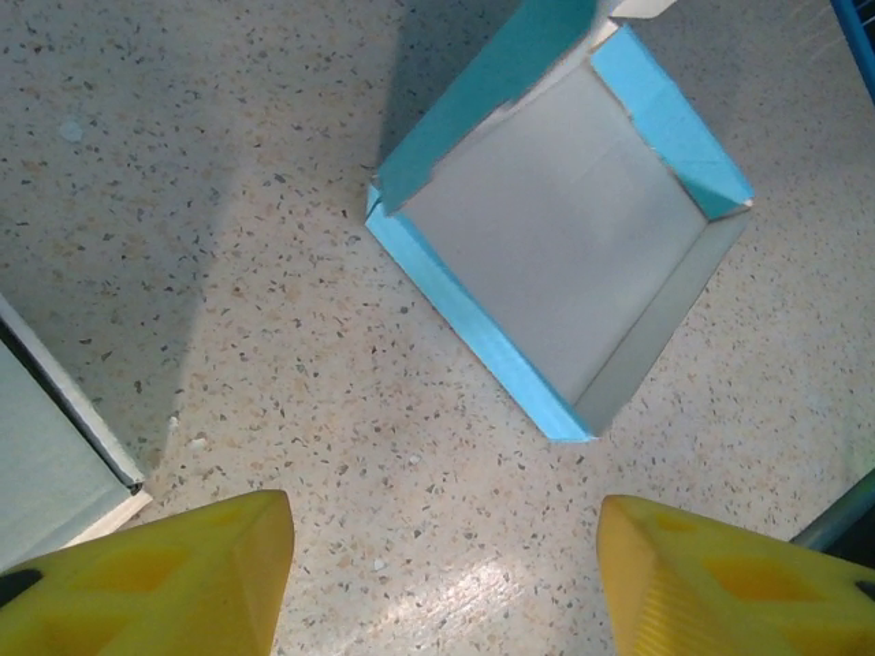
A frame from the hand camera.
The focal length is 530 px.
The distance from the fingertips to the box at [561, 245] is 210 mm.
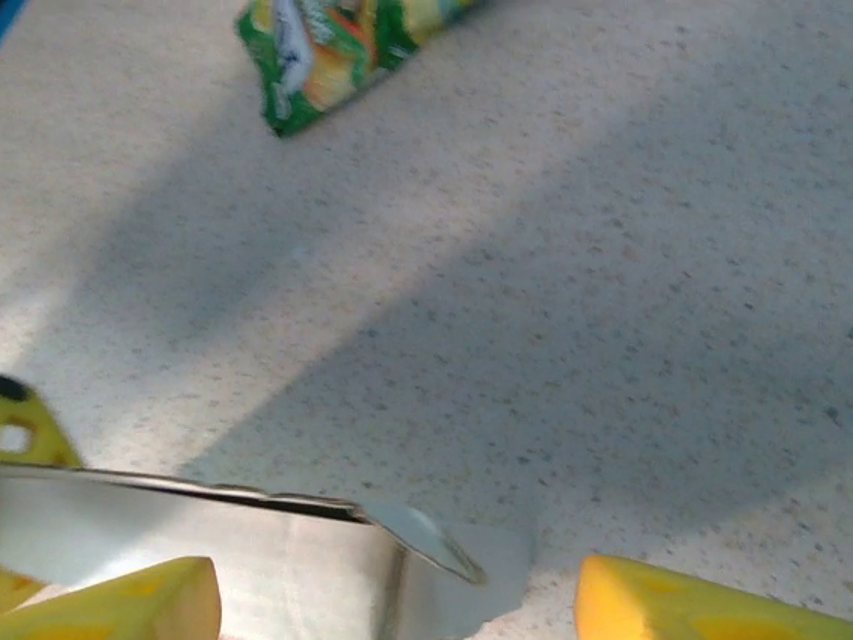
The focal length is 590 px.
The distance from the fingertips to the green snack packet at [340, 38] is 327 mm.
